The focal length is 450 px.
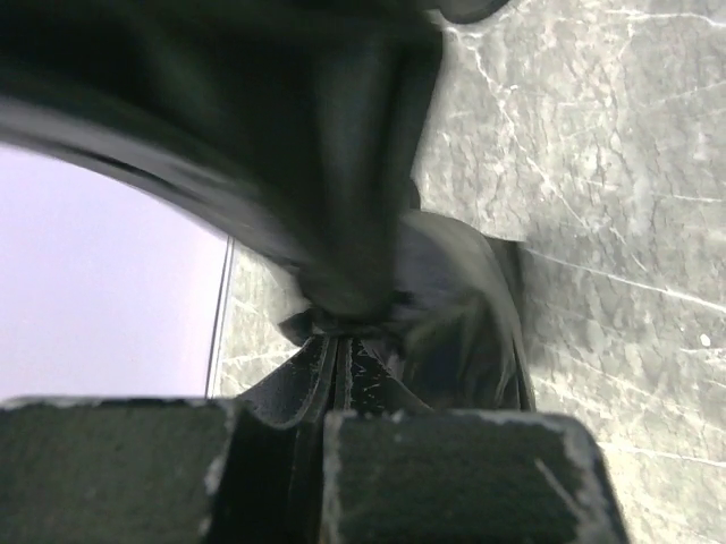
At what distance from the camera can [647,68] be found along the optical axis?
38.1cm

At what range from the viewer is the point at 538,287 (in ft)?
1.318

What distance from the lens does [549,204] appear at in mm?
410

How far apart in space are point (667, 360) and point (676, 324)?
0.028 m

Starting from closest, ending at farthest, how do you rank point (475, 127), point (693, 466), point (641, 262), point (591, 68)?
point (693, 466) < point (641, 262) < point (591, 68) < point (475, 127)

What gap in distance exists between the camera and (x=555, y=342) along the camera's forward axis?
0.384 m

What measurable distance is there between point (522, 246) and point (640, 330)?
0.121 metres

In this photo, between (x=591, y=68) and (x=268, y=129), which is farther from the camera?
(x=591, y=68)

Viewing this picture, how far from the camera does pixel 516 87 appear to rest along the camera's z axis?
1.490ft

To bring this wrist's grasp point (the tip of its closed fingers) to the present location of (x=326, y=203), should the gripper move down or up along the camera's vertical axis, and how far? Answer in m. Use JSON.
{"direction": "up", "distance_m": 0.033}

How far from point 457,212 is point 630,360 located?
0.692 ft

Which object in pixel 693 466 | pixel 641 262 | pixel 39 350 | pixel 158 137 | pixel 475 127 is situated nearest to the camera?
pixel 158 137

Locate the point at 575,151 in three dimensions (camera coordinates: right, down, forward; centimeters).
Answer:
(19.7, -11.4, 40.5)

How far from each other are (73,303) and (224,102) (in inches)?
23.01

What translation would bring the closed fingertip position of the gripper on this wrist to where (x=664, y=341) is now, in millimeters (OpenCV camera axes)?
(237, 33, 186)

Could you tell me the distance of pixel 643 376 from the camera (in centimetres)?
33.9

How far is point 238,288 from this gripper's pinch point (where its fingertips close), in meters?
0.552

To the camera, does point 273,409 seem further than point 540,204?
No

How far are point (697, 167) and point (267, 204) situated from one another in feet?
1.290

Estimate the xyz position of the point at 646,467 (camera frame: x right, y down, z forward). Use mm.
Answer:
(212, 144, 327)

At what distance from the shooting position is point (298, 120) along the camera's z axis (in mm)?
84

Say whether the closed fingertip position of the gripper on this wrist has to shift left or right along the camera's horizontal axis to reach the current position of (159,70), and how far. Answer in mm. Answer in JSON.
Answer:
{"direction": "left", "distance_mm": 20}

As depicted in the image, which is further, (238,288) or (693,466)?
(238,288)

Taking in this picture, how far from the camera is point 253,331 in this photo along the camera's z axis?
631 millimetres

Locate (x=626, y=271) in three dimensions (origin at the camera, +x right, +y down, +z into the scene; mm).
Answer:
(217, -3, 360)

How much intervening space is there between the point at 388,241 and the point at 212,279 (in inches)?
25.37

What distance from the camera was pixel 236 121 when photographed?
0.227 feet
